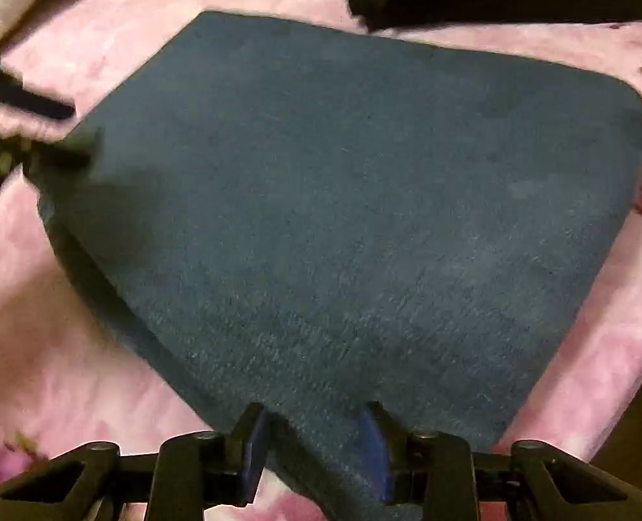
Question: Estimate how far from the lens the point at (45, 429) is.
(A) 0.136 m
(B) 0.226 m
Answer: (B) 0.226 m

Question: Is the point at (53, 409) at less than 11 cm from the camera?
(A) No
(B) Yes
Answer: (A) No

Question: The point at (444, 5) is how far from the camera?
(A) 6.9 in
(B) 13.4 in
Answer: (B) 13.4 in

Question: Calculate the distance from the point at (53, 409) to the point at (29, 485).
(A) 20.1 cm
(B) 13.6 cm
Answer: (A) 20.1 cm

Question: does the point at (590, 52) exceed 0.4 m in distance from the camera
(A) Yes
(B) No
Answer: (B) No

